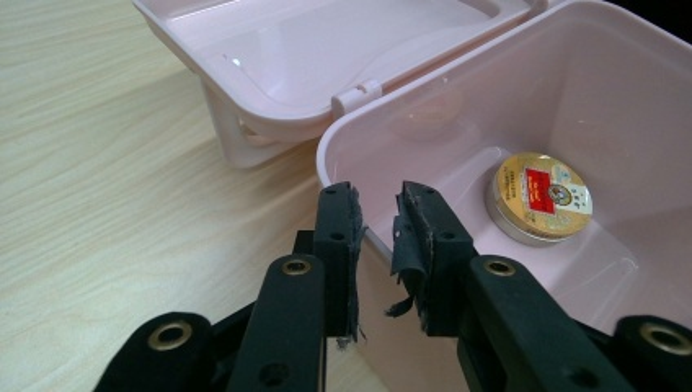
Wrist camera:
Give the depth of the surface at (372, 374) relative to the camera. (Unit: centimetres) Around 20 cm.
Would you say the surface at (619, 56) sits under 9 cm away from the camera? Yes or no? no
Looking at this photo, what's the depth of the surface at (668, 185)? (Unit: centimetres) Approximately 23 cm.
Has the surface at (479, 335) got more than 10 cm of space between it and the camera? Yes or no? no
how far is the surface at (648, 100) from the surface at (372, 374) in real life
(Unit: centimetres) Somewhere around 23 cm.
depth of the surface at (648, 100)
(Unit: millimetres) The depth is 212 mm.
